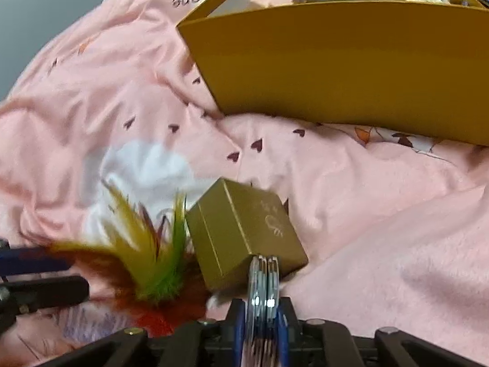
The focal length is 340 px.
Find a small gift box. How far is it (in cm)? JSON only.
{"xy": [246, 238], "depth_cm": 18.1}
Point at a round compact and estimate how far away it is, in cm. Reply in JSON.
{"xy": [264, 320], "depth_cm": 12.6}
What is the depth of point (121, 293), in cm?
20.4
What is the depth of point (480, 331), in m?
0.101
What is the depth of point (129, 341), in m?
0.082
